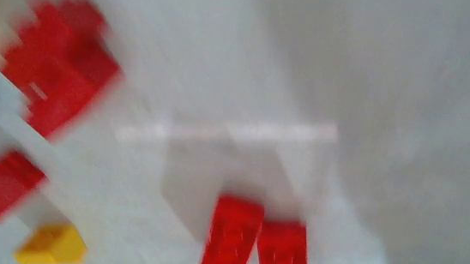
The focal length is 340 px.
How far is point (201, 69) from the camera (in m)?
0.184
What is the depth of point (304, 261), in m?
0.222
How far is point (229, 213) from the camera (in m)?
0.210
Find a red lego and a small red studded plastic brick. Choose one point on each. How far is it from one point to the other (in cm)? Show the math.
Red lego: pixel (238, 217), depth ~ 20.9 cm
Small red studded plastic brick: pixel (11, 178), depth ~ 22.4 cm
Offset in the image plane ~ 15.4 cm
Depth offset = 22.4 - 20.9 = 1.5 cm
Distance = sqrt(offset in the image plane**2 + depth offset**2) = sqrt(15.4**2 + 1.5**2) = 15.5 cm
